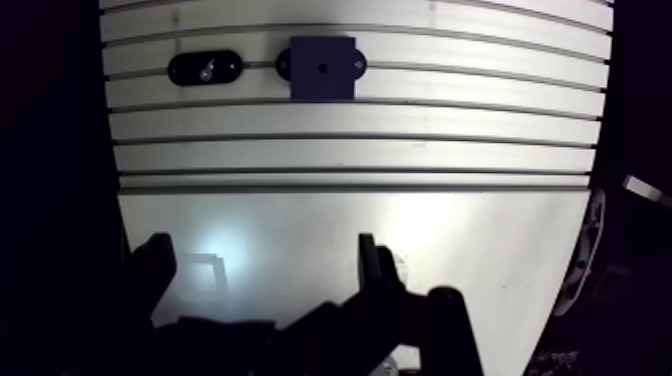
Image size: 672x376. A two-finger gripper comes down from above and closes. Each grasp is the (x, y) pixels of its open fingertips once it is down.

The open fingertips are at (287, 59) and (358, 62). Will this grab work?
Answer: Yes

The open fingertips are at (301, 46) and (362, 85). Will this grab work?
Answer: No

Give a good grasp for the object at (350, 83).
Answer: [[285, 66], [358, 66]]

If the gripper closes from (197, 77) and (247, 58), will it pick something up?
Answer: No

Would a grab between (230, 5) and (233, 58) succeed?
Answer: No

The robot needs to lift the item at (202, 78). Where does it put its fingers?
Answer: [[188, 42], [224, 94]]

